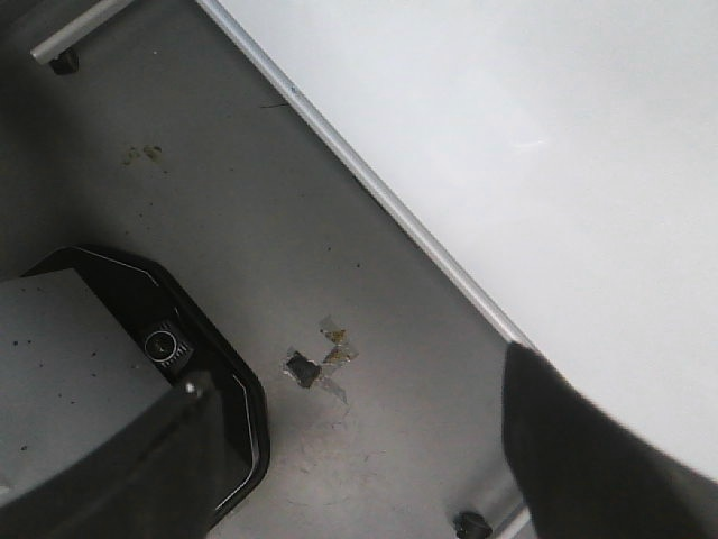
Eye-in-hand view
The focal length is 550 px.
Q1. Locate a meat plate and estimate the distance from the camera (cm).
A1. I can't answer that: there isn't a meat plate in the photo.

Q2. Which is the far one, point column 680, row 476 or point column 355, row 346?
A2. Point column 355, row 346

